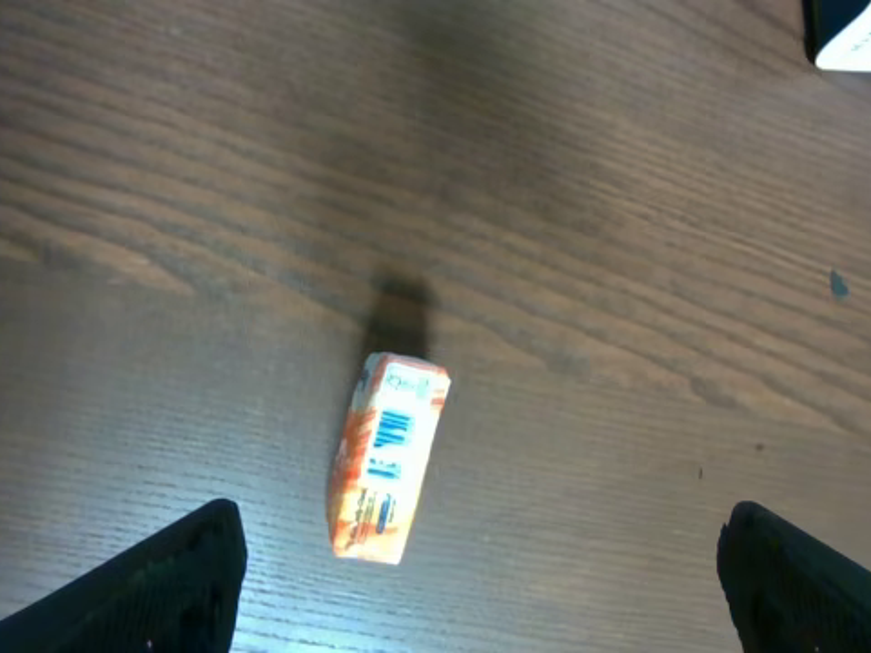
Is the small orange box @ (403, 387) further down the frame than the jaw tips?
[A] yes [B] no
[B]
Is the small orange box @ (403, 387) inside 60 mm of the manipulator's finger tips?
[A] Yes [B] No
[B]
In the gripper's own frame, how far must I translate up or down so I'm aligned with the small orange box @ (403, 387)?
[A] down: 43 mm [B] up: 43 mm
[A]
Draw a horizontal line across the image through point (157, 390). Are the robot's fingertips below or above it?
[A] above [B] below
[B]
